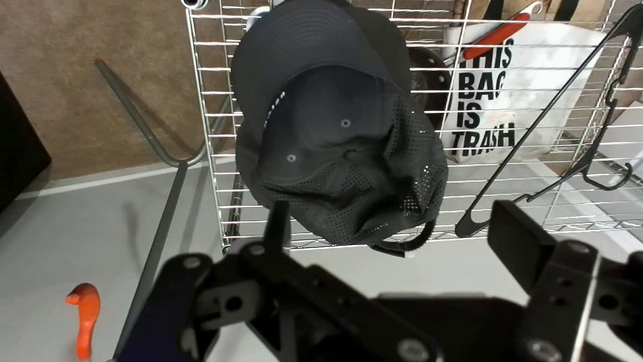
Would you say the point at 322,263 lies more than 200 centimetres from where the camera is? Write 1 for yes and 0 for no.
0
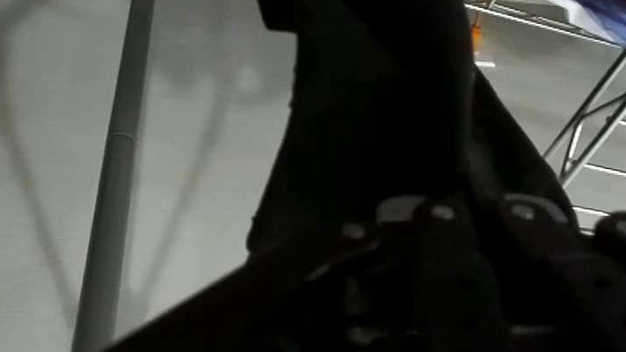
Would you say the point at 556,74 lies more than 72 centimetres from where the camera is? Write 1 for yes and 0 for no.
1
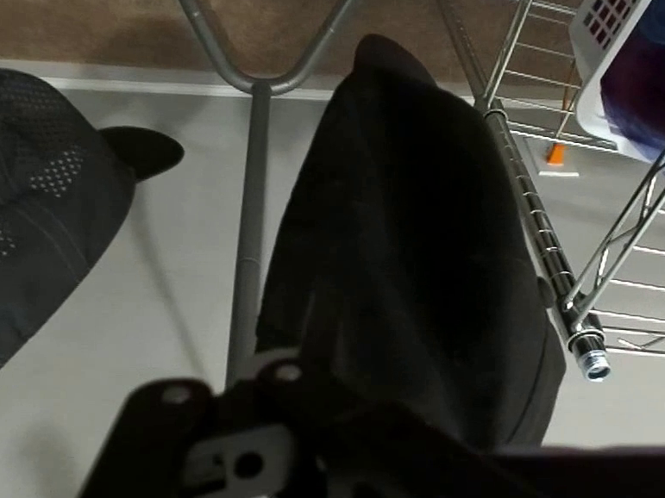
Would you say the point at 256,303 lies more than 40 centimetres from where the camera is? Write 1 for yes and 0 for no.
1
